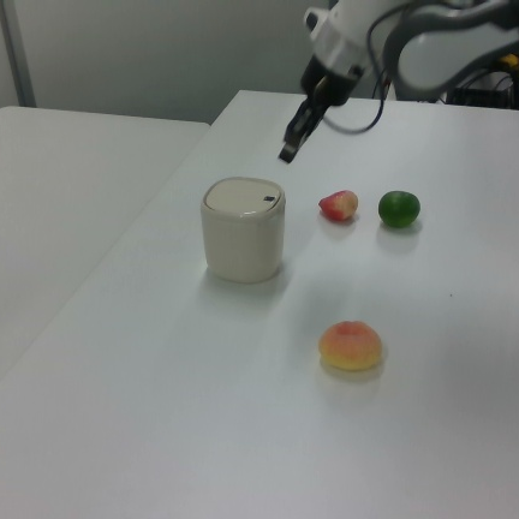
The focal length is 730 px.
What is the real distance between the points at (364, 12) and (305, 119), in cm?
17.1
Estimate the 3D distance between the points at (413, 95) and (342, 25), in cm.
13.9
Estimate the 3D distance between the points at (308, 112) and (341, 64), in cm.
9.0
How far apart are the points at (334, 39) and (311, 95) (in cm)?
8.9
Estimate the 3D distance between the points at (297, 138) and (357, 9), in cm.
19.9
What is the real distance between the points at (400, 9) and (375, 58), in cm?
7.5
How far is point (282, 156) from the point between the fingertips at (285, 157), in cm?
1.8
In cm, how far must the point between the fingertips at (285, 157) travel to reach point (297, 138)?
9.2
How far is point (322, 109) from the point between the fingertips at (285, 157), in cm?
10.1
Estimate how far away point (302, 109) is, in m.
1.04
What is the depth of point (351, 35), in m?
0.95
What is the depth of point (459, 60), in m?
0.84
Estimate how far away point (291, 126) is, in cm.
104.3
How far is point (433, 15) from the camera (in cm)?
85.5
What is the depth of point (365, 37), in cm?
94.7
